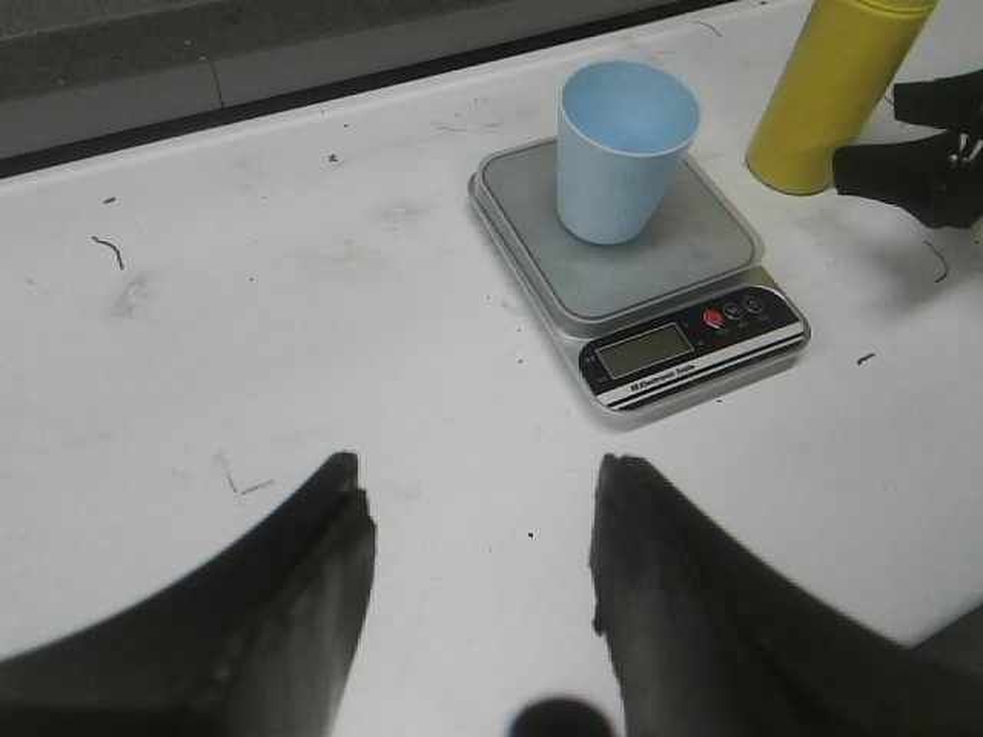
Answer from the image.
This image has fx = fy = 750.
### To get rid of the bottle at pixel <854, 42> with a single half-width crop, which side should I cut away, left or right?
right

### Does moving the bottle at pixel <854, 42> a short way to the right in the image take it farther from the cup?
yes

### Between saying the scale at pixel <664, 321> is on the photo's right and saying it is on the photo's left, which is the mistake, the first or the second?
the second

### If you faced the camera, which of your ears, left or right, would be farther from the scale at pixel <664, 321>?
right

